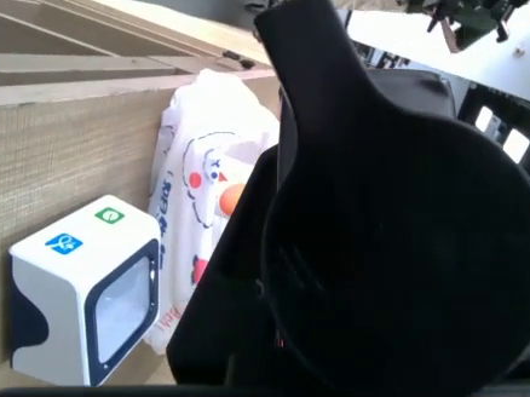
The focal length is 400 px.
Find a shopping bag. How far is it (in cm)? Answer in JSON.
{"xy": [213, 143], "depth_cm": 36.0}
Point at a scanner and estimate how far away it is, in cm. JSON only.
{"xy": [87, 300], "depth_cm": 25.6}
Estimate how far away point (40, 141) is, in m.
0.245
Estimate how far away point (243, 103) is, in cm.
42.9
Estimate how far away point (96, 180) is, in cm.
31.6
